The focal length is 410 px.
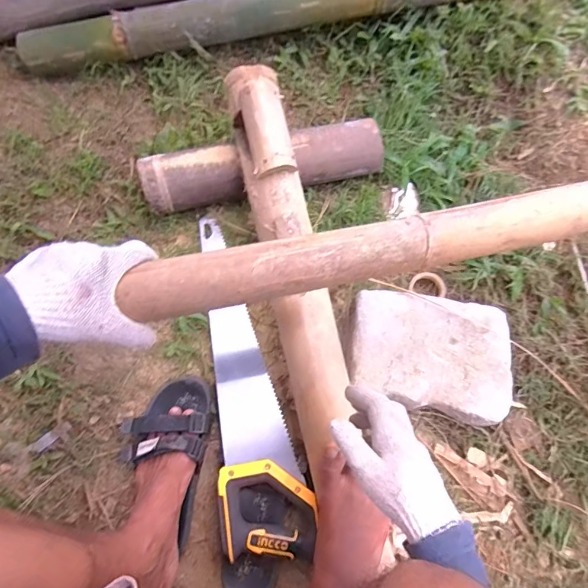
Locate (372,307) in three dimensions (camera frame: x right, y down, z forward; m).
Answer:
(0.128, 0.023, 0.667)

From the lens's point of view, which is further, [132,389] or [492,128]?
[492,128]

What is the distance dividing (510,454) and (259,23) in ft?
2.973

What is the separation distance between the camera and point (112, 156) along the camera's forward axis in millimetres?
821

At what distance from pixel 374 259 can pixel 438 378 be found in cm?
29.0

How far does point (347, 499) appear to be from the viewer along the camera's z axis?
0.542 metres

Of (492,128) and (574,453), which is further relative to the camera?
(492,128)

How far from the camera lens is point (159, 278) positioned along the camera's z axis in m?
0.417

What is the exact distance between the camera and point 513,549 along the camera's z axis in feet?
2.086

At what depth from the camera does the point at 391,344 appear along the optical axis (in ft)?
2.123

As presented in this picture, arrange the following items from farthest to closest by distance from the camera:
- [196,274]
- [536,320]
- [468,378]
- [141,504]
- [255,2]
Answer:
[255,2]
[536,320]
[468,378]
[141,504]
[196,274]

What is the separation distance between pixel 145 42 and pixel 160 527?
2.803 ft

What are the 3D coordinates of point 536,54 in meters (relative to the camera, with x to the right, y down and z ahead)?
(0.482, -0.476, 0.817)

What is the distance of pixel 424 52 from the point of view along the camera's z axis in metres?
0.821

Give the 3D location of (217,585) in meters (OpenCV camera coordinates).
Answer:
(-0.113, 0.435, 0.613)

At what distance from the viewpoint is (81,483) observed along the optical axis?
2.144 feet

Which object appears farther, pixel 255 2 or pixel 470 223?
pixel 255 2

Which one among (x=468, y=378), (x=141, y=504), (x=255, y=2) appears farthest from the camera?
(x=255, y=2)

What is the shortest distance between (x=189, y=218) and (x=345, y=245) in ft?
1.412

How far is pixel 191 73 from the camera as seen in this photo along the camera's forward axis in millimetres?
855

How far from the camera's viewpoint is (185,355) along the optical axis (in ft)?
2.277

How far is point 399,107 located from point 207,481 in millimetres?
773

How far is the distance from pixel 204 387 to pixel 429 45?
0.810 metres
